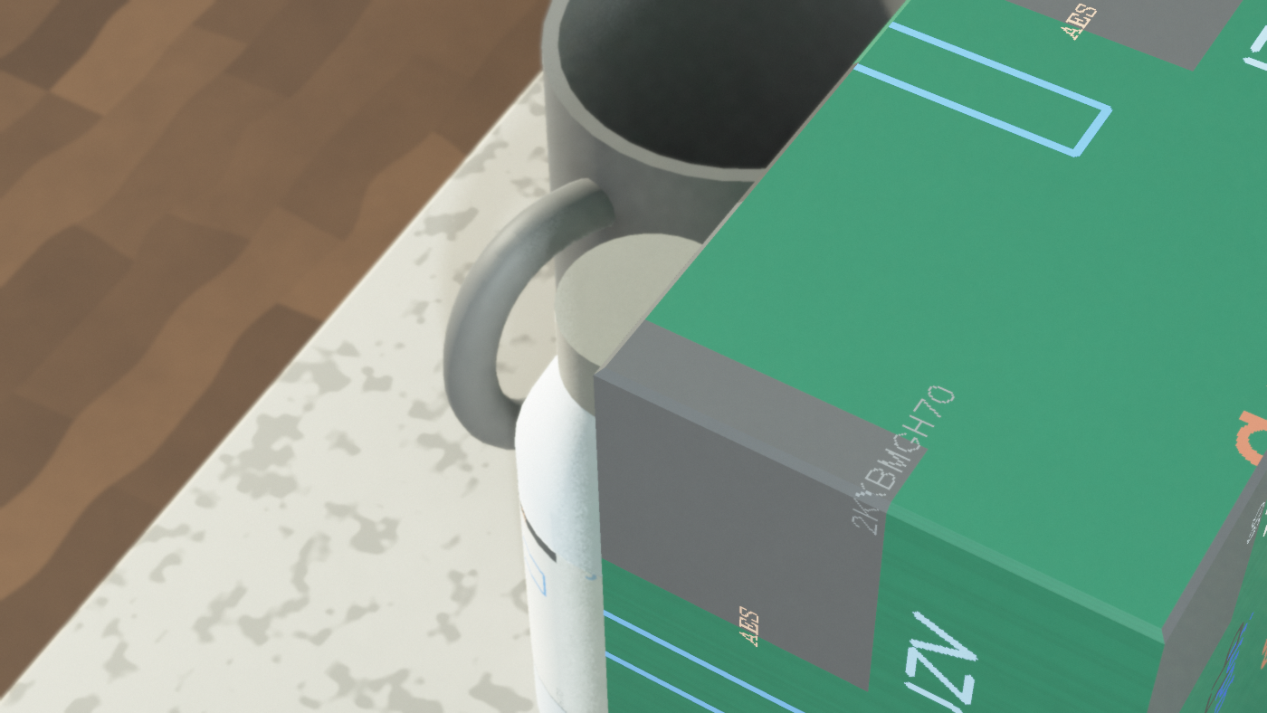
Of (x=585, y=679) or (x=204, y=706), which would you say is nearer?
(x=585, y=679)

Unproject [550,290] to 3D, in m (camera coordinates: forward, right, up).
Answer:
(0.527, -0.018, 0.014)

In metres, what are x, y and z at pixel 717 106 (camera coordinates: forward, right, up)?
(0.507, 0.017, 0.052)

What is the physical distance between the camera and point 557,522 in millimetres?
396

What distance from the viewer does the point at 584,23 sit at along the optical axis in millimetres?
467

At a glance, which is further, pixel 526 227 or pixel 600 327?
pixel 526 227

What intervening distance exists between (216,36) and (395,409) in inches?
59.26

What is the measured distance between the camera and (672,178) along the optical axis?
1.400 ft

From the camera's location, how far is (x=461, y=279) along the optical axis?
53.0cm

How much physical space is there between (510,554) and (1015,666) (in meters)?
0.262

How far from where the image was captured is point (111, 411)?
1705 millimetres

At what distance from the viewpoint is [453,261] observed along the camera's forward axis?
533 mm

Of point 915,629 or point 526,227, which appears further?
point 526,227

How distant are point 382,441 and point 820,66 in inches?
4.61

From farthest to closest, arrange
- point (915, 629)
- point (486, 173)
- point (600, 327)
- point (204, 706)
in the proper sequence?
point (486, 173), point (204, 706), point (600, 327), point (915, 629)

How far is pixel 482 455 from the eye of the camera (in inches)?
19.59

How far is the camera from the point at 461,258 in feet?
1.751

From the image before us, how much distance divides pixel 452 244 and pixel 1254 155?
30.5cm

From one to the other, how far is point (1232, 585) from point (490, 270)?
0.215 metres

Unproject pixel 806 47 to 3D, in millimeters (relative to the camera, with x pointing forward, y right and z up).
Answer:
(490, 35, 62)

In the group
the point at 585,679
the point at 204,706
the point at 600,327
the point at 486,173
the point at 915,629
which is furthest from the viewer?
the point at 486,173

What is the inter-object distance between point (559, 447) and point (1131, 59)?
0.154 metres

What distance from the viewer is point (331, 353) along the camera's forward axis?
1.694ft
